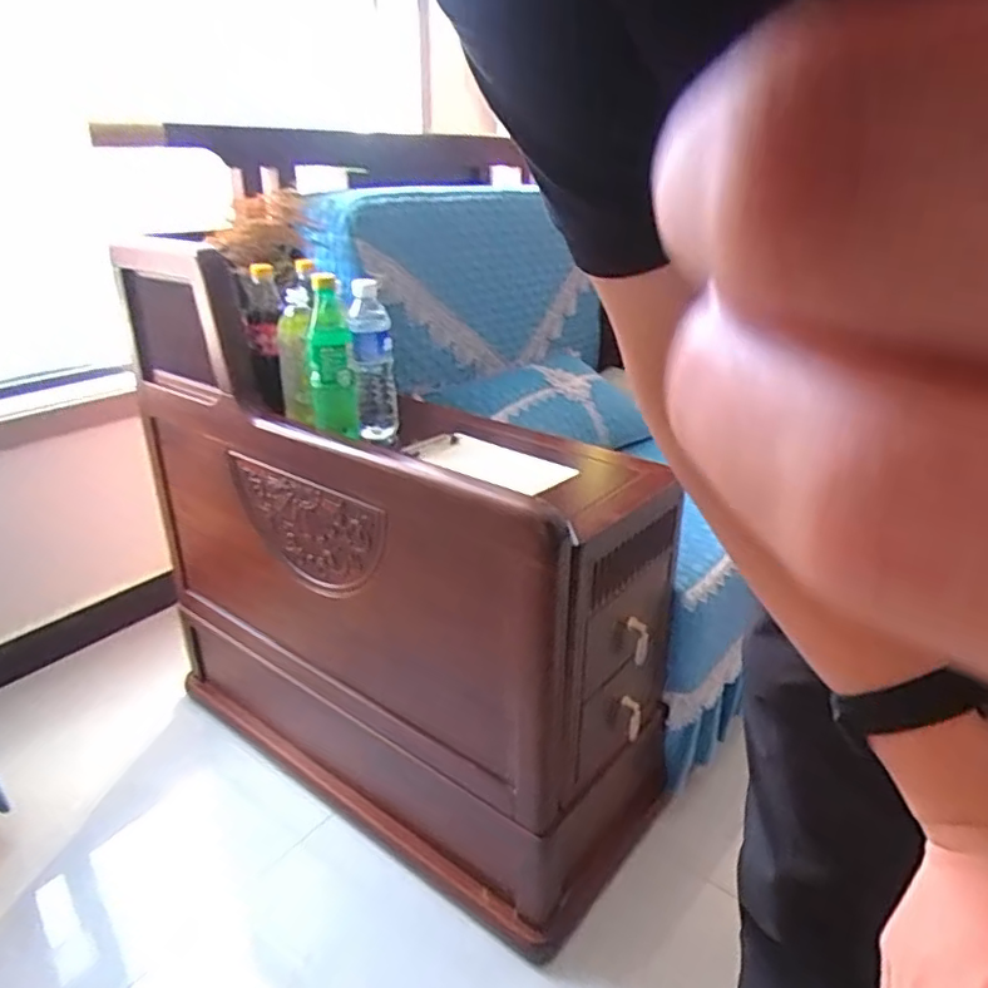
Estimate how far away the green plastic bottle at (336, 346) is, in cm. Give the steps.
Opposite edges: (323, 272), (337, 436)
True span ≈ 22.5 cm
Span in pixels = √((337 - 323)² + (436 - 272)²) = 165 px
Focal length ≈ 730 px
Depth = focal length · true span / span in pixels = 730 · 22.5 / 165 = 99.5 cm
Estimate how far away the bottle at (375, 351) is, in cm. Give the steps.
Opposite edges: (364, 277), (381, 444)
True span ≈ 24.2 cm
Span in pixels = √((381 - 364)² + (444 - 277)²) = 168 px
Depth = focal length · true span / span in pixels = 730 · 24.2 / 168 = 105.2 cm
